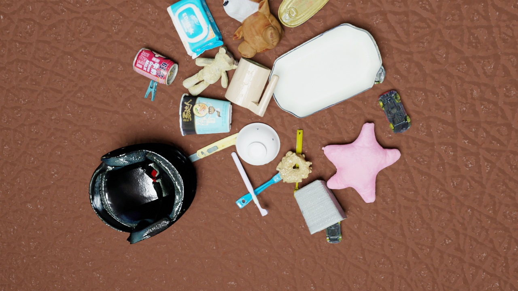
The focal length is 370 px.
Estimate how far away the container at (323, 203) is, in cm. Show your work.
Edge pixels: (308, 184), (329, 226)
Actual span ≈ 12.1 cm
Apparent span = √((329 − 308)² + (226 − 184)²) = 47 px
Depth = focal length × actual span / apparent span = 370 × 12.1 / 47 = 95.3 cm
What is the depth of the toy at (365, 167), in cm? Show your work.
Edge pixels: (373, 122), (333, 189)
Actual span ≈ 19.2 cm
Apparent span = √((373 − 333)² + (189 − 122)²) = 78 px
Depth = focal length × actual span / apparent span = 370 × 19.2 / 78 = 91.1 cm
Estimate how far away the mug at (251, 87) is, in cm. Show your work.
Edge pixels: (261, 64), (242, 107)
Actual span ≈ 11.3 cm
Apparent span = √((261 − 242)² + (107 − 64)²) = 47 px
Depth = focal length × actual span / apparent span = 370 × 11.3 / 47 = 89.0 cm
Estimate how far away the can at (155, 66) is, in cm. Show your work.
Edge pixels: (134, 57), (175, 76)
Actual span ≈ 11.6 cm
Apparent span = √((175 − 134)² + (76 − 57)²) = 45 px
Depth = focal length × actual span / apparent span = 370 × 11.6 / 45 = 95.4 cm
